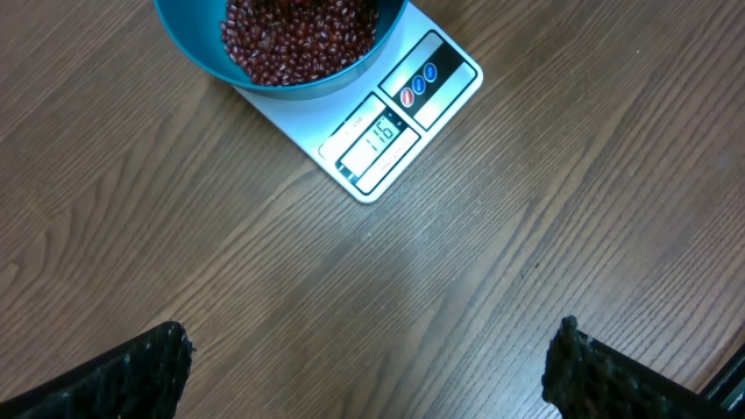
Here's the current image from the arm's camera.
lateral offset of the scale located at x=363, y=128 from the gripper fingers, in mm? left by 9 millimetres
In the gripper's frame of reference, is the blue bowl located at x=192, y=18 up or down from the jaws' axis, and how much, in mm? up by 78 millimetres
The blue bowl located at x=192, y=18 is on the left or the right of the end effector? left
How far ahead of the fingertips, along the gripper's axis, is the blue bowl located at x=192, y=18, in mm? 225 millimetres
how much further does the gripper need to advance to be level with the scale located at x=363, y=128
Measure in mm. 238 millimetres
